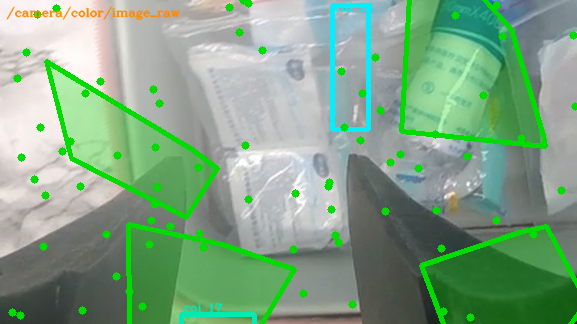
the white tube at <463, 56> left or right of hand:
right
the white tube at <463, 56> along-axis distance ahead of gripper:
7.0 cm
